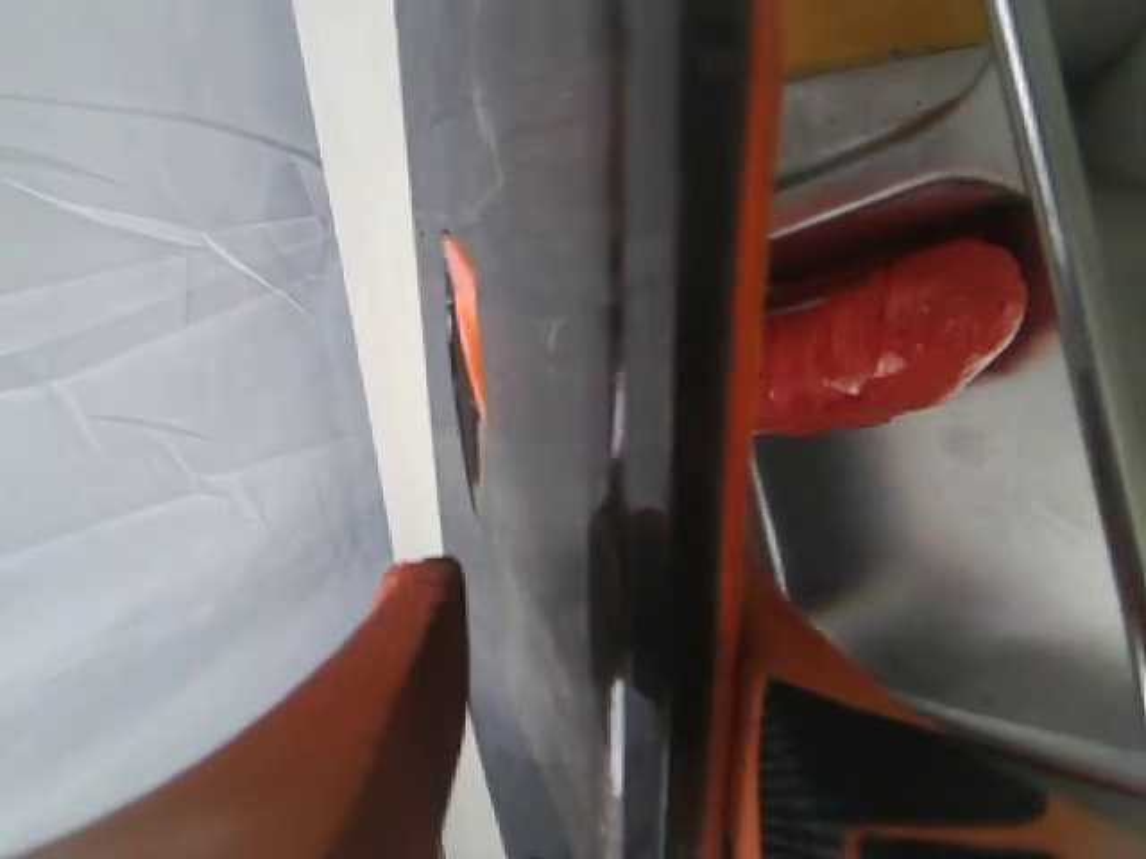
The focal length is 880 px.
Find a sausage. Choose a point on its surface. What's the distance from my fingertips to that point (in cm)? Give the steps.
Where the fingertips would meet: pixel (582, 624), depth ≈ 12.0 cm
Sausage: pixel (892, 344), depth ≈ 16.5 cm
Ahead = object depth − fingertip depth = 16.5 − 12.0 = 4.5 cm
Right of the fingertips ≈ 5.8 cm
Down from the fingertips ≈ -4.0 cm
Total distance = √(ahead² + right² + down²) = √(4.5² + 5.8² + (-4.0)²) = 8.4 cm
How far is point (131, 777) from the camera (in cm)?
60.0
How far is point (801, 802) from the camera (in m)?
0.073
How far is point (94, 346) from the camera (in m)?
0.530
